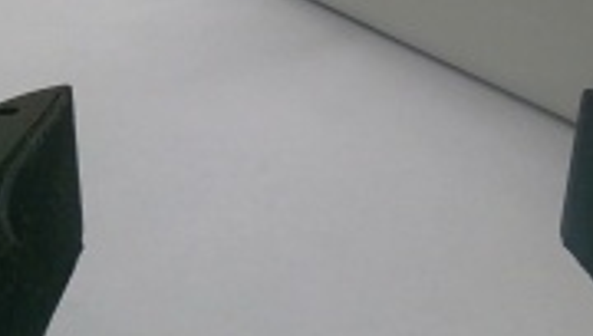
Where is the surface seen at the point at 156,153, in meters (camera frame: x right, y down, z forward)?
(-0.059, -0.006, 0.300)

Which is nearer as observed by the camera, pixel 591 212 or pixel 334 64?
pixel 591 212

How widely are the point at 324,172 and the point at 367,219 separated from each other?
32 millimetres

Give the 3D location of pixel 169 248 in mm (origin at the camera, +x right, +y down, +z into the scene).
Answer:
(-46, 29, 257)

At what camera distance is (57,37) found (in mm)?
362

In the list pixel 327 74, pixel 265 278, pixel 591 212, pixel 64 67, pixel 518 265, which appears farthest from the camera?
pixel 327 74

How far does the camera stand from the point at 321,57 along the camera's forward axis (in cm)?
39.4

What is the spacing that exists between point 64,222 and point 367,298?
177mm

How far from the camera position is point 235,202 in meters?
0.284

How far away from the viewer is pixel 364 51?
408mm

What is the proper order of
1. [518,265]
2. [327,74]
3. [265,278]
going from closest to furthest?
1. [265,278]
2. [518,265]
3. [327,74]

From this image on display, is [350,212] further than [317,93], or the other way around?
[317,93]

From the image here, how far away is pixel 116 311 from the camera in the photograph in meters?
0.231

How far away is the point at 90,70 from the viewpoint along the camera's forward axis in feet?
1.118

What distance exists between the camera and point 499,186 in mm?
325

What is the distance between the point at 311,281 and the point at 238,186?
0.185ft

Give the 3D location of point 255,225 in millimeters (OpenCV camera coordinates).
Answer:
(-16, 22, 275)

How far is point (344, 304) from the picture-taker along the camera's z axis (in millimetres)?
251

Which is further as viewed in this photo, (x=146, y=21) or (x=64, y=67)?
(x=146, y=21)

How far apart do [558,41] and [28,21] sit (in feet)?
0.900

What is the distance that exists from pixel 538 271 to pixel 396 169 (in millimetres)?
73

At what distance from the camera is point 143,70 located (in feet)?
1.146

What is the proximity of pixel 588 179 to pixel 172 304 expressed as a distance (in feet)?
0.529
